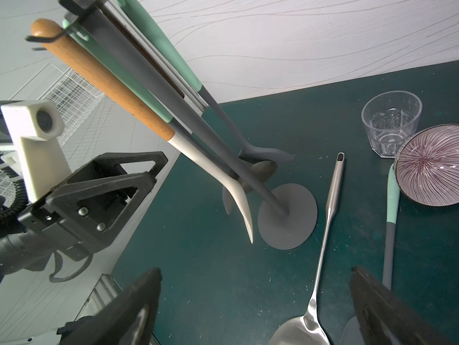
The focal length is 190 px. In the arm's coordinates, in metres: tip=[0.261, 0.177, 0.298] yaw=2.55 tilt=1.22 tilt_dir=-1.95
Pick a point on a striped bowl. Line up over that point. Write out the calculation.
Striped bowl: pixel (444, 159)
Where the gripper would land: (350, 324)
Offset right in the image ~ 0.187 m
Offset up in the image ~ 0.169 m
Image right, in the arm's axes = (cos(yaw), sin(yaw)) = (cos(2.55), sin(2.55)) = (-0.830, 0.558)
Image up, in the arm's axes = (-sin(yaw), cos(yaw)) = (-0.558, -0.830)
Move = offset right * image right + offset up * image up = 0.187 * (-0.830, 0.558) + 0.169 * (-0.558, -0.830) = (-0.250, -0.036) m
Goal = tip + move = (0.261, 0.177) + (-0.250, -0.036) = (0.011, 0.141) m
Length of the move = sqrt((-0.250)**2 + (-0.036)**2) = 0.253 m
Lined up before moving (within 0.02 m)? 0.253 >= 0.02, so no
